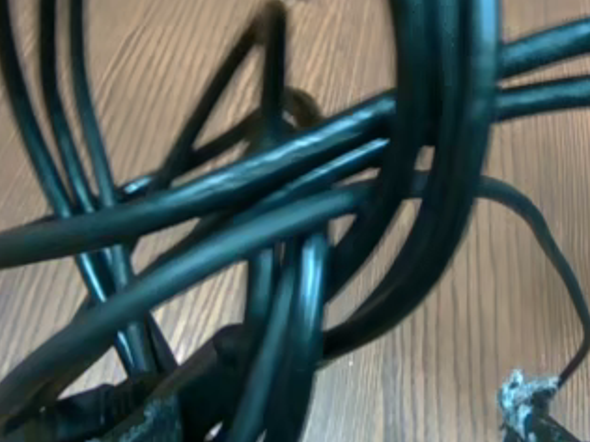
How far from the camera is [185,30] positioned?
59.3cm

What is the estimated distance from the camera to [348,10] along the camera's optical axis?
1.939 ft

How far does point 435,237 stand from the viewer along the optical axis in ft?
0.268

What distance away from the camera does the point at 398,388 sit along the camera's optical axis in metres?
0.393

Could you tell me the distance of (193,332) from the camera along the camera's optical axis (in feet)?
1.401

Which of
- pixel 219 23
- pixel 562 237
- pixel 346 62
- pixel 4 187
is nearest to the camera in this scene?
pixel 562 237

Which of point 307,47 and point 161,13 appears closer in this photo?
point 307,47

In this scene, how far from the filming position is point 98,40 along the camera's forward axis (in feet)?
1.949

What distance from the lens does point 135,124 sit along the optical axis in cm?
53.4

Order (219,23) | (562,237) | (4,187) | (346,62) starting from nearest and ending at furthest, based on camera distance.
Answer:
(562,237) < (4,187) < (346,62) < (219,23)

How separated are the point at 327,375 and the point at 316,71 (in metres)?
0.281

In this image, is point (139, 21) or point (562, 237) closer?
point (562, 237)

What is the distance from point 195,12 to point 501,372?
44.1cm

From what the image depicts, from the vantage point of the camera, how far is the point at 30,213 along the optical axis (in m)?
0.492

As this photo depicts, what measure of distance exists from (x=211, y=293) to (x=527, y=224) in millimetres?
241

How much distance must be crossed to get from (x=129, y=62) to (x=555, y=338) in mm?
436

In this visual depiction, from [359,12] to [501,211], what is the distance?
0.257 m

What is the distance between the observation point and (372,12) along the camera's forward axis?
58.8cm

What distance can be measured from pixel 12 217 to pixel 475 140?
0.483 meters

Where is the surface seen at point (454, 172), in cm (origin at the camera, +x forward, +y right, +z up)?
(7.6, 2.0, 0.6)

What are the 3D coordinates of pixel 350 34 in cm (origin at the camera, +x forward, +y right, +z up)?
(57.3, 5.3, 17.8)

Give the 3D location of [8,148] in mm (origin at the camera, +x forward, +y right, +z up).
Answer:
(531, -238, 61)

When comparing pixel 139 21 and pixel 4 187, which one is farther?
pixel 139 21
